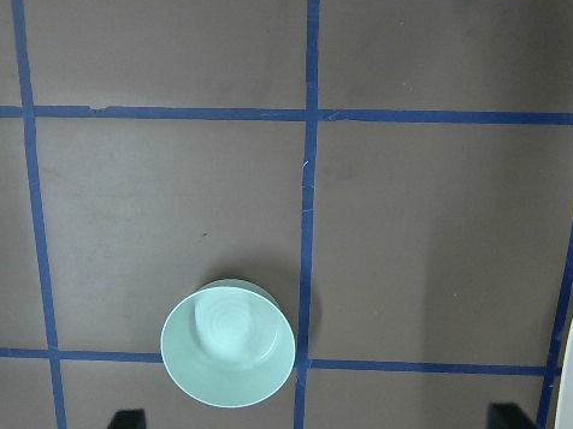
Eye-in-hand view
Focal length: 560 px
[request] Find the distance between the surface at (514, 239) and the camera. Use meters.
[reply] Close to 0.50 metres.
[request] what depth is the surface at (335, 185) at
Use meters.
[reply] I'd estimate 0.49 metres.
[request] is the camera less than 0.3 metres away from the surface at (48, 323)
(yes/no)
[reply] no
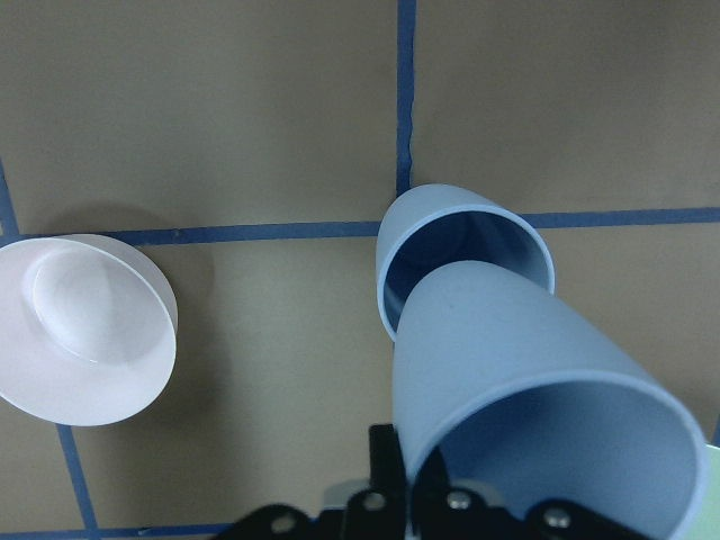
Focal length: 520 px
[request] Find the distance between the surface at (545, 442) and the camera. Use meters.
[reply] Close to 0.17 metres.
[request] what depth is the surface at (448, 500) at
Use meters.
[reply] I'd estimate 0.11 metres.
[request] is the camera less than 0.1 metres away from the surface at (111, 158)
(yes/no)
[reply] no
